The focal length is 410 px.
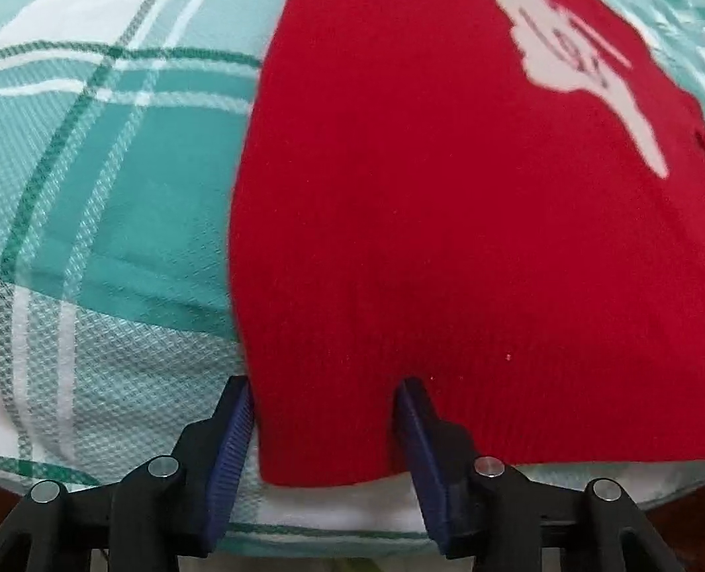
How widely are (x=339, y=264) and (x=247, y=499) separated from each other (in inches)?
2.98

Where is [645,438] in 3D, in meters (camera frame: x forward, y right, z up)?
(0.135, 0.128, -0.065)

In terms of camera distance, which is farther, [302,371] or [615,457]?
[615,457]

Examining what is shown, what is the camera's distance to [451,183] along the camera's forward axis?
0.13 m

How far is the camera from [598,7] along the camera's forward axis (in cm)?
29.9

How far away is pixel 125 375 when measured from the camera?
95 millimetres

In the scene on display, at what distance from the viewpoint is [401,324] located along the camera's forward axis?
0.370ft

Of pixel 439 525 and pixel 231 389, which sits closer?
pixel 439 525

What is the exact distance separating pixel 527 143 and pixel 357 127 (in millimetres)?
72

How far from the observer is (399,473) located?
0.11m

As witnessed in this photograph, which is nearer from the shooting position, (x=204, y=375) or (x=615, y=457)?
(x=204, y=375)

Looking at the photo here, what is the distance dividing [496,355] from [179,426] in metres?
0.10

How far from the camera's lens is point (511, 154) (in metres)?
0.14

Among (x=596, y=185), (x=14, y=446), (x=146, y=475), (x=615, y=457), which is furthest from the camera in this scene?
(x=596, y=185)

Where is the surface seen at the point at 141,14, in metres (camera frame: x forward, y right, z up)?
(0.127, -0.086, 0.115)

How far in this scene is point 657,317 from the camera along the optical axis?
14.4 centimetres

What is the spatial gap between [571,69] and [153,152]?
22.3cm

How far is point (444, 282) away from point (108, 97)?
0.12 metres

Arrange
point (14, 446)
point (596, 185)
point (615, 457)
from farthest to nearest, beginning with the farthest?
point (596, 185) → point (615, 457) → point (14, 446)

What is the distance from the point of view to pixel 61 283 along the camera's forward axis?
9.0 cm

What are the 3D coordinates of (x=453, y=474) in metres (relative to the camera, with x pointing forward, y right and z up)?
(0.078, 0.022, -0.040)

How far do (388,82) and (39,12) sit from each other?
171 mm

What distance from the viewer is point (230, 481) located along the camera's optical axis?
8.1 centimetres
